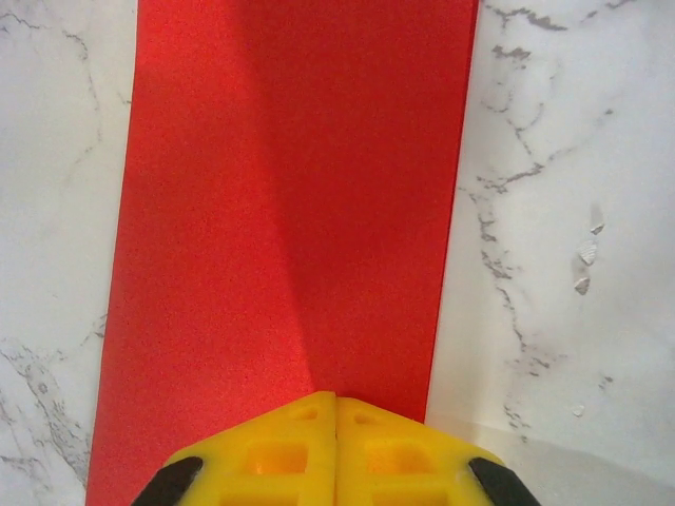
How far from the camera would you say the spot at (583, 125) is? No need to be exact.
70 mm
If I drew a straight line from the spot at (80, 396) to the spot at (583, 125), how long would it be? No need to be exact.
166 mm
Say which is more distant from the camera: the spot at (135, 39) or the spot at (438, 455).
the spot at (135, 39)
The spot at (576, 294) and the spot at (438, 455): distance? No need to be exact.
37 mm
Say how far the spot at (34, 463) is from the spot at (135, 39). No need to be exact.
157 mm
